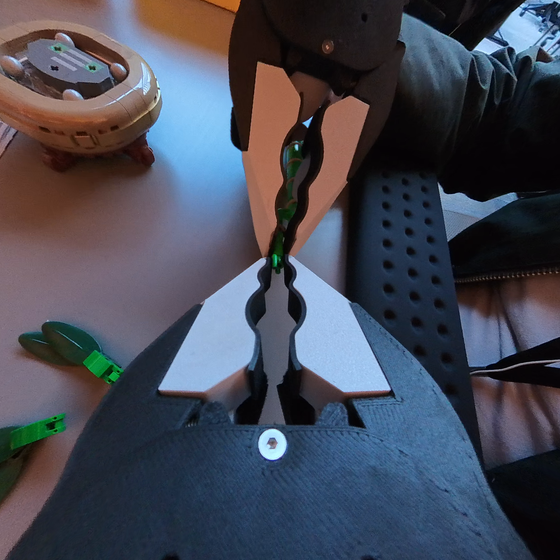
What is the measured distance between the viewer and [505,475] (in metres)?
0.19

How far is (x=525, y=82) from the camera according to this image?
0.24 meters

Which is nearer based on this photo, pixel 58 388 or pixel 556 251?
pixel 58 388

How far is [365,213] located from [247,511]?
0.712 feet

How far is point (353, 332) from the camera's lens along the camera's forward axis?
3.23 inches

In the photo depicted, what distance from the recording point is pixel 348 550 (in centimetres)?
3.8

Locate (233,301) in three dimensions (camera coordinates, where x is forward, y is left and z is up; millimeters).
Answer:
(97, 19, -9)

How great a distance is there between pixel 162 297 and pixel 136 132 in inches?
4.61

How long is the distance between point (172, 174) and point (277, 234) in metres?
0.12

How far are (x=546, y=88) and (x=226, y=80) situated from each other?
1.043 ft

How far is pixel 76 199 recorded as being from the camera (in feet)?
0.57

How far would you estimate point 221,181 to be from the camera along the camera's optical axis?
0.21 meters

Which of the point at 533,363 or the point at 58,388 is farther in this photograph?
the point at 533,363

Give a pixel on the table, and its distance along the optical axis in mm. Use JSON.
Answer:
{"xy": [150, 227], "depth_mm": 179}

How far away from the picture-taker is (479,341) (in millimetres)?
239

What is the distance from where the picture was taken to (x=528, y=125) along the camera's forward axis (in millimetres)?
236

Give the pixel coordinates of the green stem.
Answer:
[291, 178]

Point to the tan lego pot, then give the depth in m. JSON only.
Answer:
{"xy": [74, 99], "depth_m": 0.143}

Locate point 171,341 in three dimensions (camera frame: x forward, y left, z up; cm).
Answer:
(7.9, 3.7, -2.1)

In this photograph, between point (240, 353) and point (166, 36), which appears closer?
point (240, 353)
